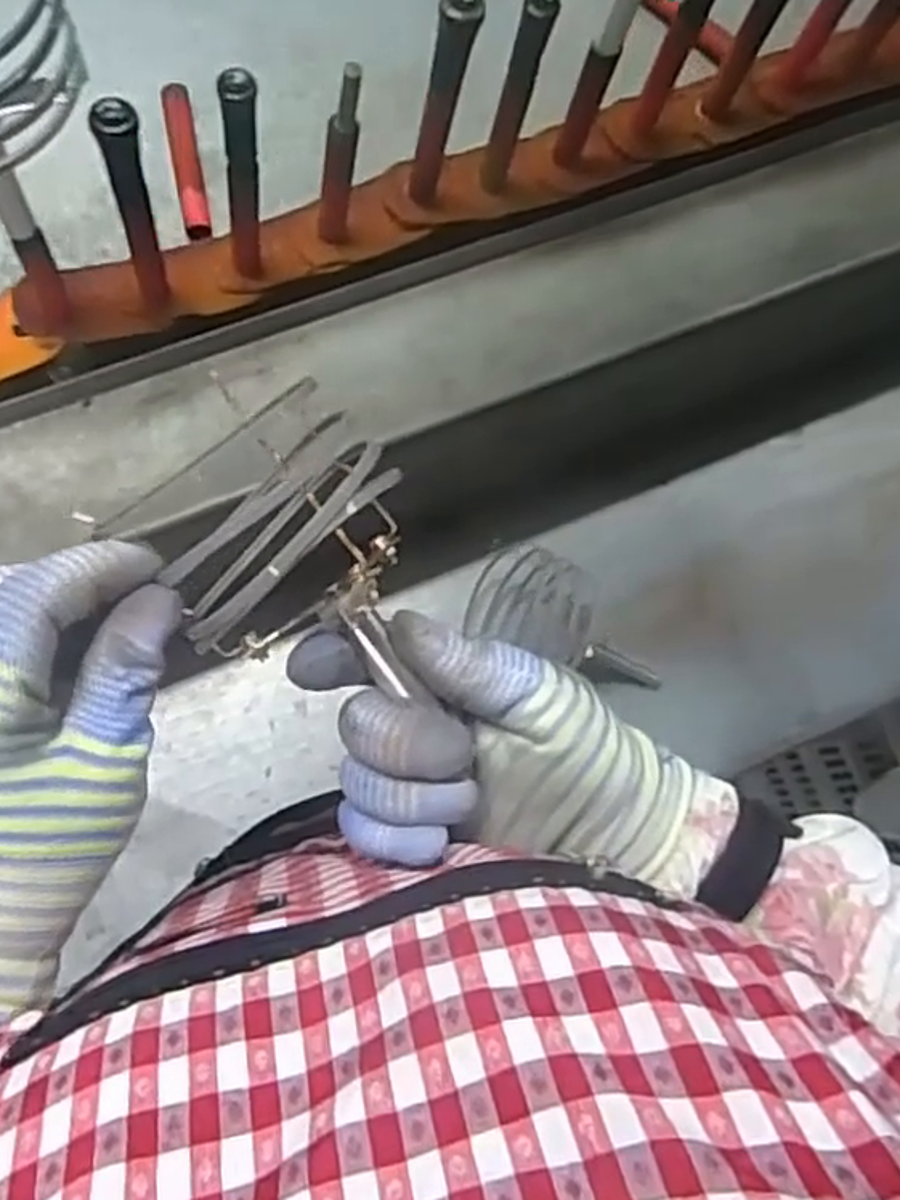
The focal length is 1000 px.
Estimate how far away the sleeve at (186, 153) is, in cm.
59.5
